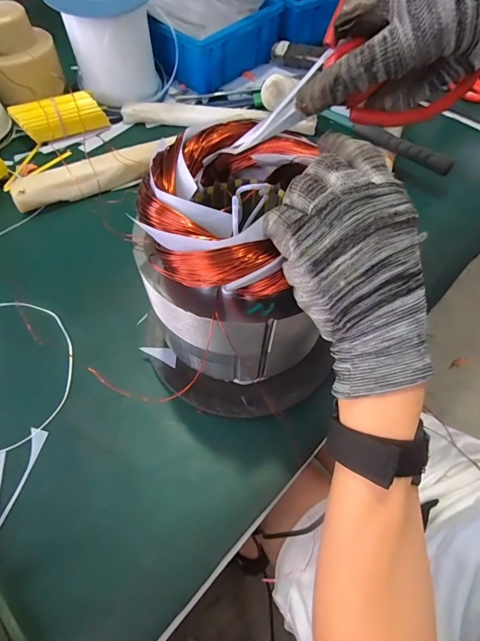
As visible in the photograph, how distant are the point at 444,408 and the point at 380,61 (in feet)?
3.608

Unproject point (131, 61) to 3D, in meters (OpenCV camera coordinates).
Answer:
(-0.171, -0.408, 0.562)

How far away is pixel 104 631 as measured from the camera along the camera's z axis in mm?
265

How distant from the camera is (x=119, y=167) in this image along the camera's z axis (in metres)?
0.466

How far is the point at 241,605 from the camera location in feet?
2.650

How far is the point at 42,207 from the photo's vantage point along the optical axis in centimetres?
46.5

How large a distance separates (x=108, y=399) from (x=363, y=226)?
27.7cm

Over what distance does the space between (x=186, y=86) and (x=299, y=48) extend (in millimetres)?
202

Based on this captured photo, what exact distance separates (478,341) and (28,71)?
1.306m

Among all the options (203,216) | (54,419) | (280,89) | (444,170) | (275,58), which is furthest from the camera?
(275,58)

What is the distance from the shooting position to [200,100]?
0.593 m

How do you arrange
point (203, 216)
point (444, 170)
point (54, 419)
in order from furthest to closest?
point (444, 170) > point (54, 419) > point (203, 216)

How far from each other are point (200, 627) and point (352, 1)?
102.1cm

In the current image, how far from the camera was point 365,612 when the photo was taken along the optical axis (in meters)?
0.209

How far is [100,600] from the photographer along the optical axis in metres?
0.275

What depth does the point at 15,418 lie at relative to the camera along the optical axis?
0.335 m

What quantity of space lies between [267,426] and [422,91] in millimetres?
272

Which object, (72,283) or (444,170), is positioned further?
(444,170)

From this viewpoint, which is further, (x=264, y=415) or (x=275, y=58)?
(x=275, y=58)

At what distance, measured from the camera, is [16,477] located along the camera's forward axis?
0.312 meters

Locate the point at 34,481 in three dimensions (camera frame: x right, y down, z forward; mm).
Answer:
(-176, 138, 309)

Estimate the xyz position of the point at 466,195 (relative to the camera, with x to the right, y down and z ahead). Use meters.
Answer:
(0.311, -0.171, 0.493)

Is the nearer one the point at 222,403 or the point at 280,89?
the point at 222,403
